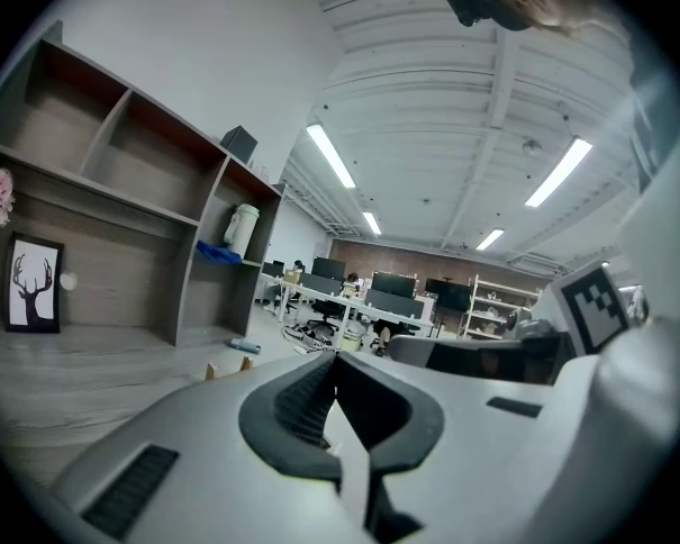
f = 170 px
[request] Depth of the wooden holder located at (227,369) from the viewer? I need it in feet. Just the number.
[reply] 1.1
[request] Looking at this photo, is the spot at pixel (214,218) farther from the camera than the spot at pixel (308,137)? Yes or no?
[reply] No
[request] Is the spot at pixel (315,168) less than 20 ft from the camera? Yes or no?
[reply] Yes
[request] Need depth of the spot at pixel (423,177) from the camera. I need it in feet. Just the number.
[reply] 7.6
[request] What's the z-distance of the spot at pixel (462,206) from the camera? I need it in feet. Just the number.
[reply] 7.9
